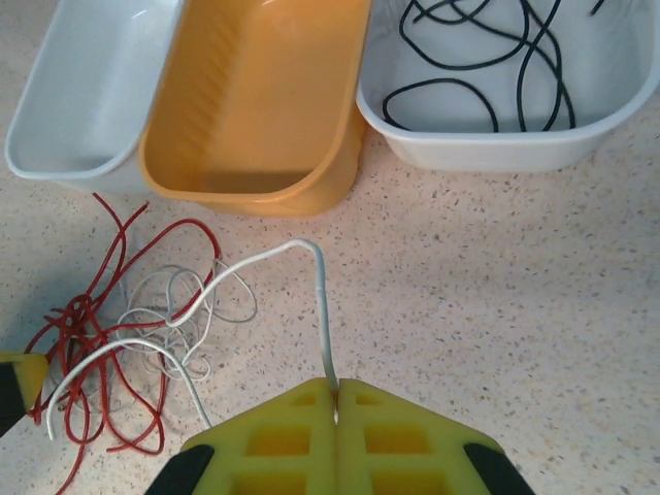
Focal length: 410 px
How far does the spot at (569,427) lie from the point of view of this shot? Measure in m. About 0.221 meters.
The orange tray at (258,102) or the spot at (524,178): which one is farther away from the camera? The orange tray at (258,102) is further away.
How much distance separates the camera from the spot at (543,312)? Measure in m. Roughly 0.241 meters from the viewpoint.
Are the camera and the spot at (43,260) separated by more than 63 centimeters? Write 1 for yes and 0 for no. 0
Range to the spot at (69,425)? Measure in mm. 326 millimeters.
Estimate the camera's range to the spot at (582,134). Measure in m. 0.200 meters, roughly.
